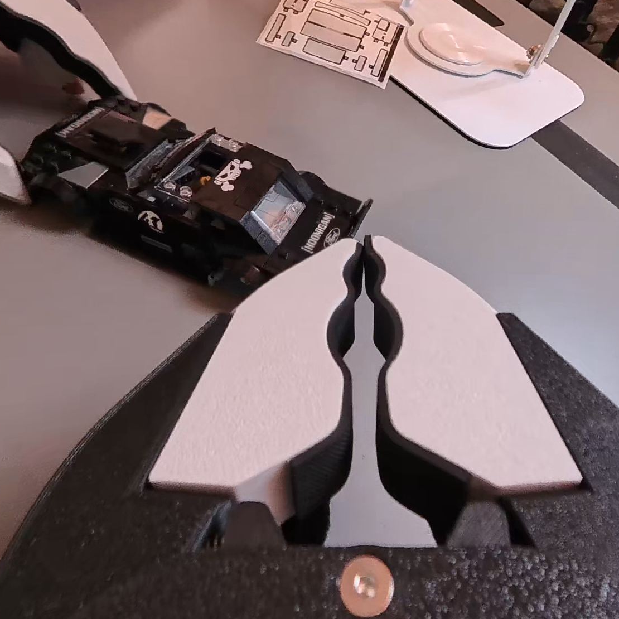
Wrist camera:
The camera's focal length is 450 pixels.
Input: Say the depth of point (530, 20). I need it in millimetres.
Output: 445 millimetres
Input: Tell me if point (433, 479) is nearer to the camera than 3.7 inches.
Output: yes
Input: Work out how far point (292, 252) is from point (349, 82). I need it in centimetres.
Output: 19.9 centimetres
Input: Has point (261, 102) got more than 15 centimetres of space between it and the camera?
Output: yes
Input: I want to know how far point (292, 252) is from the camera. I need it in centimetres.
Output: 20.8 centimetres
